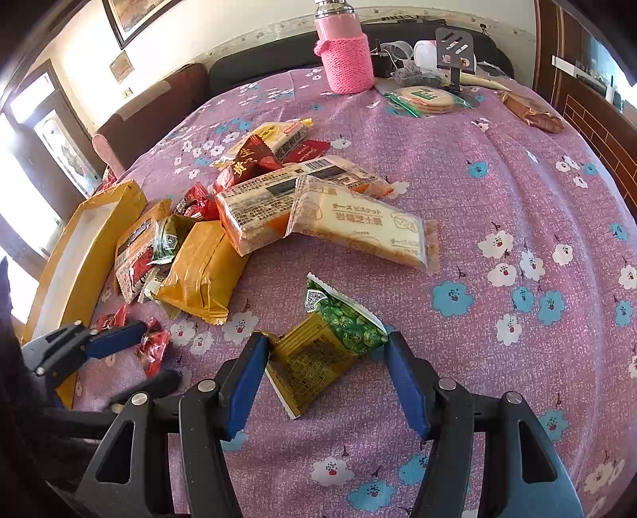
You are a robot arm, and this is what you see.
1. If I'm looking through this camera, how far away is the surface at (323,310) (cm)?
11.6 centimeters
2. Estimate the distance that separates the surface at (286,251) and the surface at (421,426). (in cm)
13.8 centimeters
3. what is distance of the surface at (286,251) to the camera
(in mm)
171 millimeters
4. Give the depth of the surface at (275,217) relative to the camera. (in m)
0.135 meters
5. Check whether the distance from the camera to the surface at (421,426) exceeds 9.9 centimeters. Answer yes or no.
no
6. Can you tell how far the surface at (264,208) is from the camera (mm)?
141 millimeters
